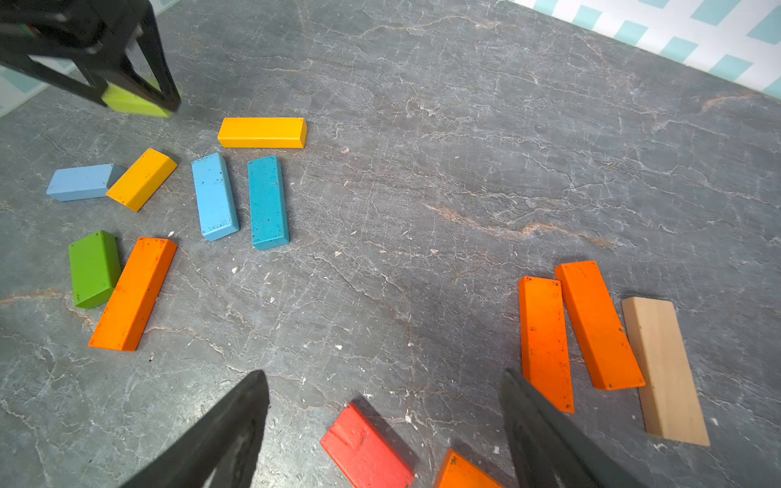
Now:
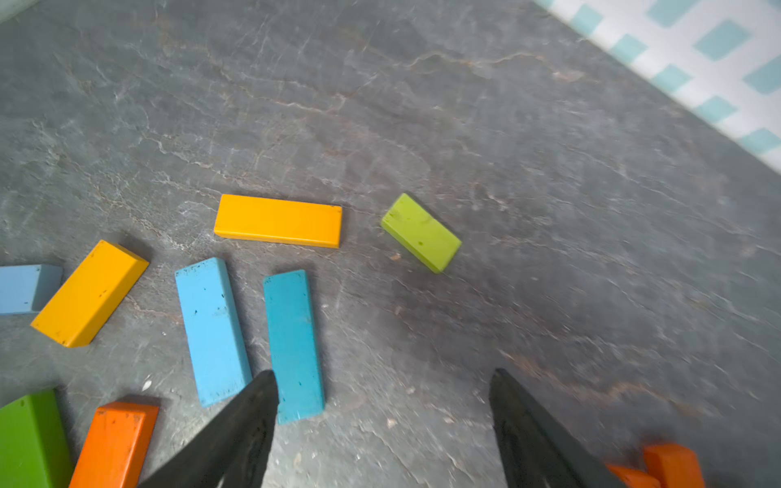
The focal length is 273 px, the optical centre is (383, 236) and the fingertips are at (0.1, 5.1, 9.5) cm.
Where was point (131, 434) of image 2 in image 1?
[158, 250]
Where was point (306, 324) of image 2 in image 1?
[275, 186]
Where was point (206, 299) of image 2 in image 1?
[210, 175]
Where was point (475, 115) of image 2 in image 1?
[410, 59]
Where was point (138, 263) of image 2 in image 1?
[169, 160]
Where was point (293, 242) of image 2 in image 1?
[271, 145]
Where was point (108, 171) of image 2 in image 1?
[156, 118]
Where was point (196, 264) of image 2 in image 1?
[205, 157]
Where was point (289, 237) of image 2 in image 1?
[267, 137]
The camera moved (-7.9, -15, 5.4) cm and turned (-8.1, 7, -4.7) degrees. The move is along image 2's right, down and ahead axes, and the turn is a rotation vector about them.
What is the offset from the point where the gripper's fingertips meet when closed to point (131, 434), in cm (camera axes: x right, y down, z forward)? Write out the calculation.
In image 1: (158, 250)
Lens distortion: small
Without the rotation = (158, 250) rotated by (8.1, -7, 4.7) degrees = (94, 188)
Parallax in y = 188 − 434 = -246 px
Pixels from centre = 188 − 236 = -48 px
Depth = (focal length × move down − pixels from centre × move ahead) ÷ parallax = (273 × (-15) − (-48) × 5.4) ÷ (-246) = (-4095 − (-259.2)) ÷ (-246) = -3835.8 ÷ (-246) = 15.6 cm
Right of the camera ≈ -14.4 cm
Down from the camera ≈ 10.6 cm
Offset = (right, down, depth) − fingertips = (-14.4, 10.6, 15.6) − (0.1, 5.1, 9.5) = (-14.5, 5.5, 6.1) cm
If I closed now, would that point be between the fingertips? no
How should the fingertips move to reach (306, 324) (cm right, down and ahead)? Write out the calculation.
In image 1: (275, 186)
Lens distortion: small
Without the rotation = (275, 186) rotated by (8.1, -7, 4.7) degrees = (235, 129)
Parallax in y = 129 − 324 = -195 px
Pixels from centre = 129 − 236 = -107 px
Depth = (focal length × move down − pixels from centre × move ahead) ÷ parallax = (273 × (-15) − (-107) × 5.4) ÷ (-195) = (-4095 − (-577.8)) ÷ (-195) = -3517.2 ÷ (-195) = 18.0 cm
Right of the camera ≈ -5.1 cm
Down from the camera ≈ 5.4 cm
Offset = (right, down, depth) − fingertips = (-5.1, 5.4, 18.0) − (0.1, 5.1, 9.5) = (-5.2, 0.3, 8.5) cm
If I closed now, would that point be between the fingertips? no
